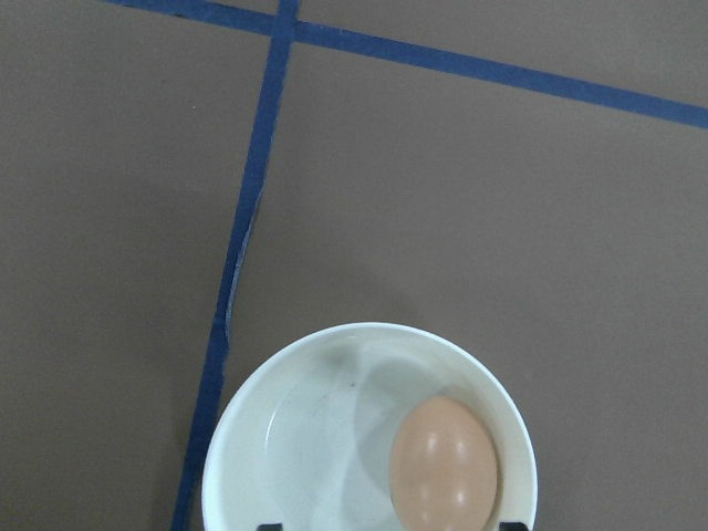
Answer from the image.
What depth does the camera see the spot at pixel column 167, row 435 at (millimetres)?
Approximately 227 millimetres.
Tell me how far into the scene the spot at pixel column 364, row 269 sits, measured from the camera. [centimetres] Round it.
Approximately 23 centimetres.
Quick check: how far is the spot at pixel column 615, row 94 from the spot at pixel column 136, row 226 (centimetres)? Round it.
Approximately 23 centimetres.
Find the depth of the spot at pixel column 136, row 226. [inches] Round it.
Approximately 9 inches.
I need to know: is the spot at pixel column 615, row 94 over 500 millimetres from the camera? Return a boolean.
False
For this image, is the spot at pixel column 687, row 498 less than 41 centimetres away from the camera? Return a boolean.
True
